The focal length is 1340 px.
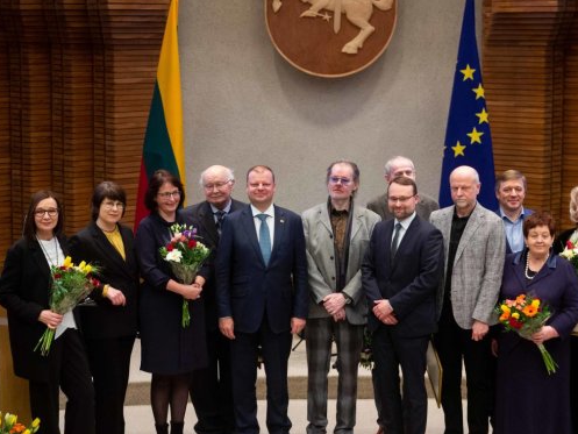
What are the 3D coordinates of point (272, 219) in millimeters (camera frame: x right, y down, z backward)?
(-80, 11, -6603)

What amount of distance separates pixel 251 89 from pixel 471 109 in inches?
70.2

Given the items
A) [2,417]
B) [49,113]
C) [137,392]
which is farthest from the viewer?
[49,113]

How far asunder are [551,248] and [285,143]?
11.1 feet

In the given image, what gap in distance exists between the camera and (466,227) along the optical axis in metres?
6.44

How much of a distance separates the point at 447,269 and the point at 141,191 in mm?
2555

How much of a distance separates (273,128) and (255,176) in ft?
10.1

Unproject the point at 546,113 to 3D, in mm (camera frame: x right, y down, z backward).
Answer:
(1743, -702, -9047)

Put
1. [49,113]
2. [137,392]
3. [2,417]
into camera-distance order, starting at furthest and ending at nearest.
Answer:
[49,113] → [137,392] → [2,417]

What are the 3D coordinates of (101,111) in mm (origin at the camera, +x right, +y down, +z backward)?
(-1275, -721, -9171)

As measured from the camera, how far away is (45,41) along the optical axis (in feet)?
30.3

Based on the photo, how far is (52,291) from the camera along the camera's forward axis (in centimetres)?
597

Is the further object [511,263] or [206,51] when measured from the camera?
[206,51]

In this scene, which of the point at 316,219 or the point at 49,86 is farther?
the point at 49,86

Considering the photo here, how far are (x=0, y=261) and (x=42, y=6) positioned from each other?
182 cm

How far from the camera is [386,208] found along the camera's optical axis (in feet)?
23.4

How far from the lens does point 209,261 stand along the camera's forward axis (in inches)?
259

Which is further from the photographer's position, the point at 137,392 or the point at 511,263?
the point at 137,392

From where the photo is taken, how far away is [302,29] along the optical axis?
9.30 metres

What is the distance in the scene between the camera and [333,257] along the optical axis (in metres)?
6.65

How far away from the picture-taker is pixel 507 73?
917 centimetres

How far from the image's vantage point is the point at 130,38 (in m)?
9.04

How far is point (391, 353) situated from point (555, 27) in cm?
333
